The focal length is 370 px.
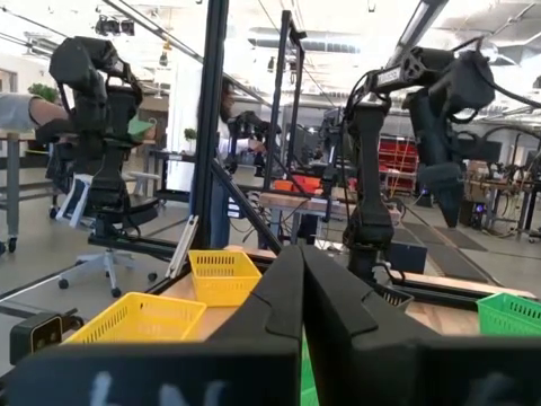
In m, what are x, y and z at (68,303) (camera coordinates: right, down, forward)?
(-1.186, 0.591, 2.101)

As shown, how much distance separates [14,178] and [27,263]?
2.147 feet

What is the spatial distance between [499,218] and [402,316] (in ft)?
19.271

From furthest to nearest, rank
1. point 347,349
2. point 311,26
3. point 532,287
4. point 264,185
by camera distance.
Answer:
point 311,26 > point 532,287 > point 264,185 > point 347,349

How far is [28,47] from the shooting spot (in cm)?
440.0

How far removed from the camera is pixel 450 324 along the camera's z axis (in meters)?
0.648

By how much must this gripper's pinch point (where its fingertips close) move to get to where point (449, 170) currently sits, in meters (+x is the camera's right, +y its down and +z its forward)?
(0.249, -0.065, 0.417)

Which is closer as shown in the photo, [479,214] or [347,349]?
[347,349]

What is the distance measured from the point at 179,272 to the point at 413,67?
1.875 feet

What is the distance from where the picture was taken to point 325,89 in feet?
14.849

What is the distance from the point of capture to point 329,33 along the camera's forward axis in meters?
4.255

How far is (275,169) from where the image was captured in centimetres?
238.7

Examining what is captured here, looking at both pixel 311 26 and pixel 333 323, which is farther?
pixel 311 26

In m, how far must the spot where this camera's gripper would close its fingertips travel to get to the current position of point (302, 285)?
0.031

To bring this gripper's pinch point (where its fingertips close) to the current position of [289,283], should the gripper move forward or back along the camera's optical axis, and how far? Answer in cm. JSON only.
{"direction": "back", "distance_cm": 3.1}

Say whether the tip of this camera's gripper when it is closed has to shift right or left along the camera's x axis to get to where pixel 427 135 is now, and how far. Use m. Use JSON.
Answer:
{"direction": "right", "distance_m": 0.231}

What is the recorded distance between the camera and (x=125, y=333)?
474 millimetres

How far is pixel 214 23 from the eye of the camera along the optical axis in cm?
76.8

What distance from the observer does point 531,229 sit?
4.934 m

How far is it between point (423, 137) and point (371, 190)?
0.700 ft

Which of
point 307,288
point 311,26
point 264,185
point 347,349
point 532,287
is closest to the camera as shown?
point 347,349

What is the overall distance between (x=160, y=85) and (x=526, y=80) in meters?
4.602

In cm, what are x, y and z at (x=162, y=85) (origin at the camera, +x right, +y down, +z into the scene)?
(-143.1, -156.3, 480.1)

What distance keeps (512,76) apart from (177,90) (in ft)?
13.507

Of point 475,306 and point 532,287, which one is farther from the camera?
point 532,287

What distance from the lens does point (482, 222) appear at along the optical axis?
16.785 ft

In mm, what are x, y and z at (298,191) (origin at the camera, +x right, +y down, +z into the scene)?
(170, -73, 2271)
